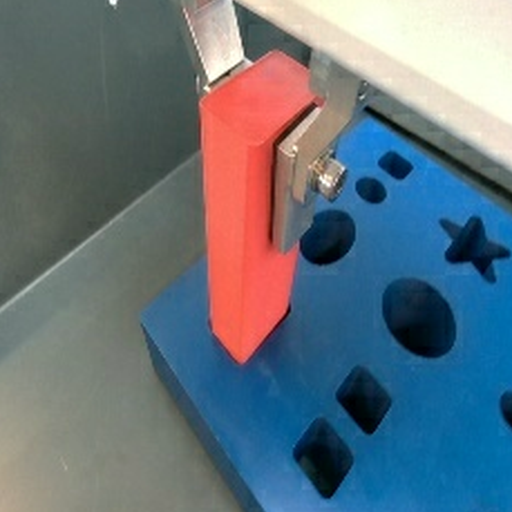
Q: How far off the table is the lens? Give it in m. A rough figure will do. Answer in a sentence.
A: The lens's height over the table is 0.22 metres.
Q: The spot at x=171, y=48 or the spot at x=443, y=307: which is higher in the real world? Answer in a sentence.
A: The one that's higher is the spot at x=171, y=48.
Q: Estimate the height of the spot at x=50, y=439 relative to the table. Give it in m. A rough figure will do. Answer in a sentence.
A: Relative to the table, the height of the spot at x=50, y=439 is 0.00 metres.
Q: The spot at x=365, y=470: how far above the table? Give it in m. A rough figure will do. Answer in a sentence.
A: Measured up from the table, the spot at x=365, y=470 is at 0.05 metres.
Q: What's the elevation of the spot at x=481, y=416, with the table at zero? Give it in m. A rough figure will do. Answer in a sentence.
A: The spot at x=481, y=416 is 0.05 metres above the table.
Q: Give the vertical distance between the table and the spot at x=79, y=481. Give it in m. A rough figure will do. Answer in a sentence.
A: Relative to the table, the height of the spot at x=79, y=481 is 0.00 metres.
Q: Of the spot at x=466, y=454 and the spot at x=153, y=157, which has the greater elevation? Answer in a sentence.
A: Of the spot at x=466, y=454 and the spot at x=153, y=157, the spot at x=466, y=454 is higher.
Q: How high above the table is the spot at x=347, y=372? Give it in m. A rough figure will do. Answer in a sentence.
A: Measured up from the table, the spot at x=347, y=372 is at 0.05 metres.
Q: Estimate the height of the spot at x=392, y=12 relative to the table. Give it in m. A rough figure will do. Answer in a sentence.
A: Relative to the table, the height of the spot at x=392, y=12 is 0.19 metres.
